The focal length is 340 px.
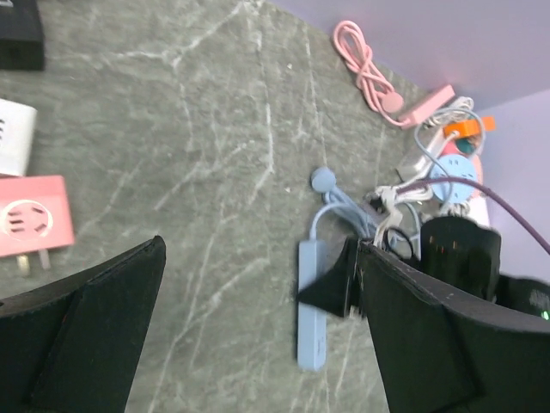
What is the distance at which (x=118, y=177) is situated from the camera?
14.14 inches

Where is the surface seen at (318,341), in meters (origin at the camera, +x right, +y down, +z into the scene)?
(0.062, 0.184, 0.465)

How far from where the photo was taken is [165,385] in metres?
0.366

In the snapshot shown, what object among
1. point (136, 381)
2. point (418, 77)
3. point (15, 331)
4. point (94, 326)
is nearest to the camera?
point (15, 331)

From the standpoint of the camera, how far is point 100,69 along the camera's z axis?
0.359 metres

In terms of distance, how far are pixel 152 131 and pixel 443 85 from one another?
26.91 inches

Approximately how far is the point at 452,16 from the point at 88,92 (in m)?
0.569

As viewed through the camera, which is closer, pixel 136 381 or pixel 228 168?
pixel 136 381

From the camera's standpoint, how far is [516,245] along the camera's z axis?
0.795 meters

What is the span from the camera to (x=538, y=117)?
78.5cm

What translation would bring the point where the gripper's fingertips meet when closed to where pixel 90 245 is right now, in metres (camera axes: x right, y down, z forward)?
(-0.179, 0.019, 0.187)

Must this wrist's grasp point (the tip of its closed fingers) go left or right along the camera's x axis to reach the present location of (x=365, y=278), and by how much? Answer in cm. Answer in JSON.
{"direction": "right", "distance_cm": 4.3}

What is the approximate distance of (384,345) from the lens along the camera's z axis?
0.373 feet

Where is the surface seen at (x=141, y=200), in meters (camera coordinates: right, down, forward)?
(-0.146, -0.009, 0.371)

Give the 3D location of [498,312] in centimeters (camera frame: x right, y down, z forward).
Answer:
(5.1, 2.4, 7.6)

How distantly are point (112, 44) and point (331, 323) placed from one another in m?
0.476

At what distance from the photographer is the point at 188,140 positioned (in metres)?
0.412

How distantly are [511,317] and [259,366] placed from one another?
0.416 metres

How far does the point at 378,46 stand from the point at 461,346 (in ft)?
2.227

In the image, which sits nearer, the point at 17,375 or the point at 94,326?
the point at 17,375

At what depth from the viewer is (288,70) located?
52.3 cm

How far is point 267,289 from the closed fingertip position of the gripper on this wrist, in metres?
0.323

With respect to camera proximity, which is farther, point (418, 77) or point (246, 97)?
point (418, 77)

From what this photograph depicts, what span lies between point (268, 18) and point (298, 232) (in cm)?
32.9

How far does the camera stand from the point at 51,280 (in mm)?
314

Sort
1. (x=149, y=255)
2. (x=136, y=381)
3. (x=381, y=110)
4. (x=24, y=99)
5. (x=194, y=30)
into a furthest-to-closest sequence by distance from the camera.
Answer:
(x=381, y=110) > (x=194, y=30) > (x=136, y=381) > (x=24, y=99) > (x=149, y=255)

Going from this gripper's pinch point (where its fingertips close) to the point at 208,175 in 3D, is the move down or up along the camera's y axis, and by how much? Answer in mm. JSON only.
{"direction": "up", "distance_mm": 60}
